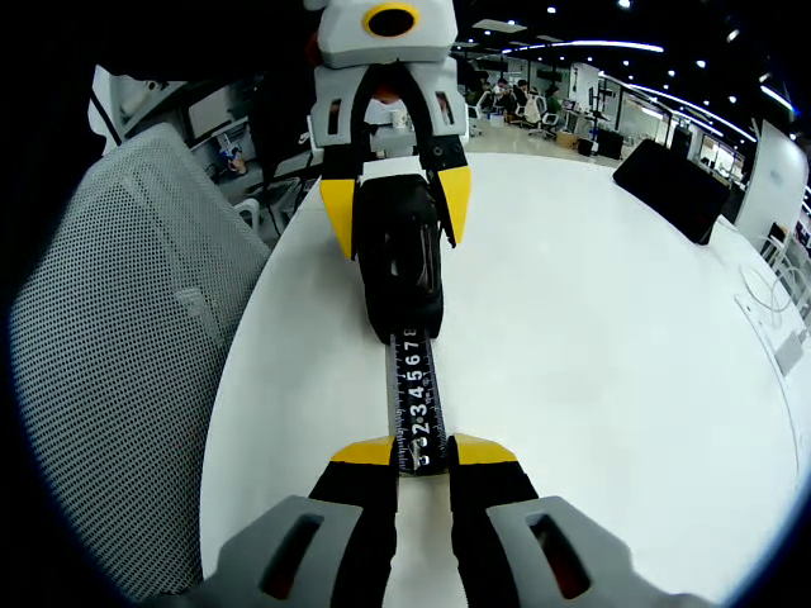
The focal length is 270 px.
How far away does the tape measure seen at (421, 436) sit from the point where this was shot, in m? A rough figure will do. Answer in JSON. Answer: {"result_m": 0.12}
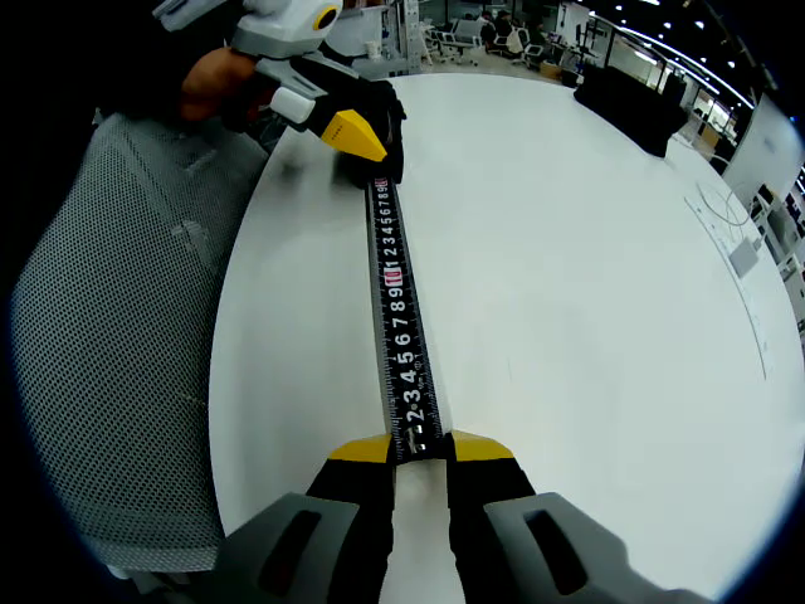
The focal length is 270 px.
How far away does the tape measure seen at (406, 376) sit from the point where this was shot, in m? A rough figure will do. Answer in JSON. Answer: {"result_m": 0.13}
